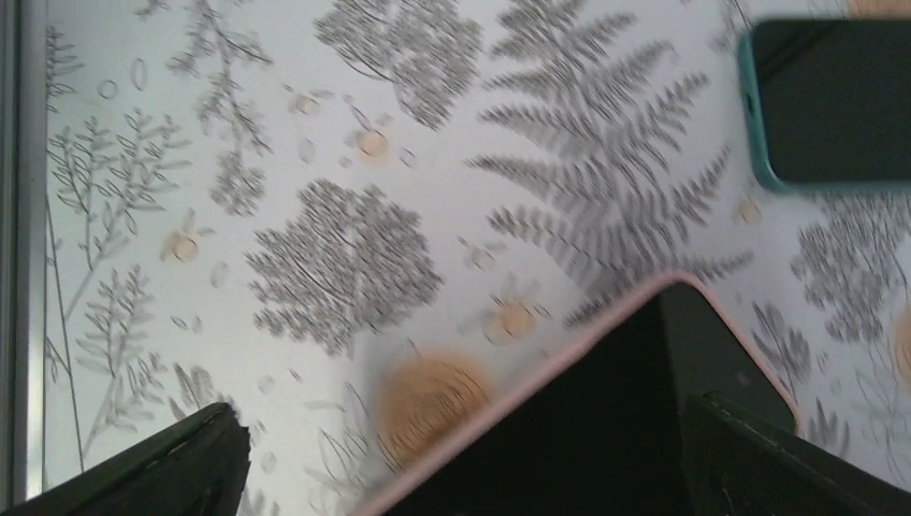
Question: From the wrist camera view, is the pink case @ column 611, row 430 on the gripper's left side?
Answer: no

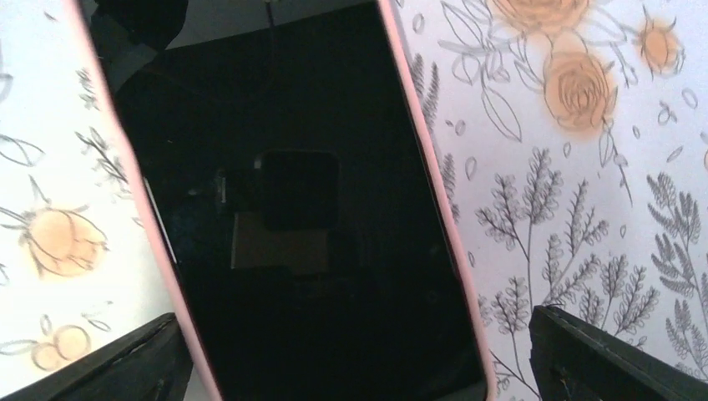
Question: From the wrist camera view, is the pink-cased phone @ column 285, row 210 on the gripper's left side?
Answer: yes

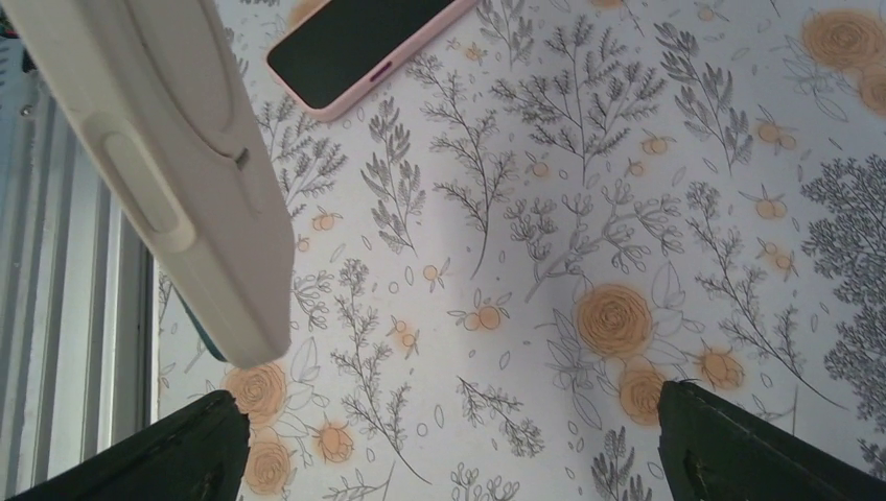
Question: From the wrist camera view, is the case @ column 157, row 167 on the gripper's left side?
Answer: yes

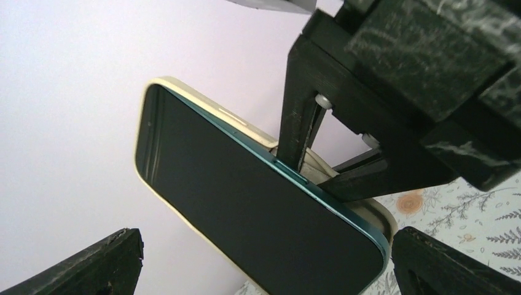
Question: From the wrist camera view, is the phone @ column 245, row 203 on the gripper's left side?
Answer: yes

